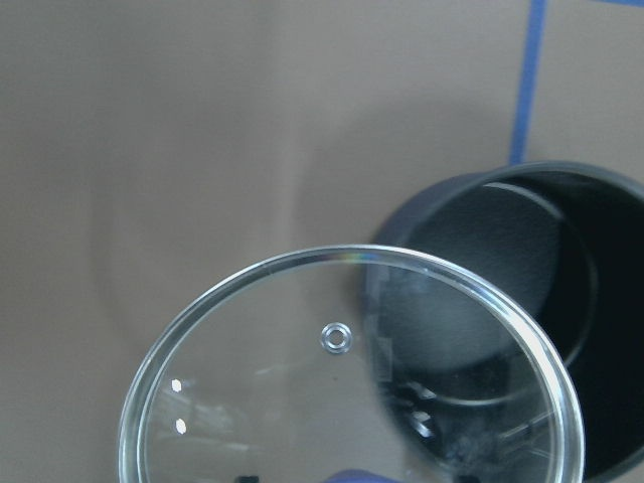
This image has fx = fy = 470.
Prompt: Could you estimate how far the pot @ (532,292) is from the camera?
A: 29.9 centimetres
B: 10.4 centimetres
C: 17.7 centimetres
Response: A: 29.9 centimetres

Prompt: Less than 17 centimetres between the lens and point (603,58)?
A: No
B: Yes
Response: A: No

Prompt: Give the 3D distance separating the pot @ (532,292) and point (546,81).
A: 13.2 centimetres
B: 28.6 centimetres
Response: A: 13.2 centimetres

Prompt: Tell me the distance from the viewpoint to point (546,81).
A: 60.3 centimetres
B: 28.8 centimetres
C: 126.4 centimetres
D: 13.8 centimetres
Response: B: 28.8 centimetres

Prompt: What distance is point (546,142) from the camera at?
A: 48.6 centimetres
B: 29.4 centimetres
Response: B: 29.4 centimetres

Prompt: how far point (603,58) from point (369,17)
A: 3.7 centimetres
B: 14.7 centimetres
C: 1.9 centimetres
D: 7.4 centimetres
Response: B: 14.7 centimetres

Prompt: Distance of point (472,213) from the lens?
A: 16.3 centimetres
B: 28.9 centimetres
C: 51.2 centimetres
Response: B: 28.9 centimetres

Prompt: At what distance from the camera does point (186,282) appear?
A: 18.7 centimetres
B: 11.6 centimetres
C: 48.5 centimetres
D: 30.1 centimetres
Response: D: 30.1 centimetres

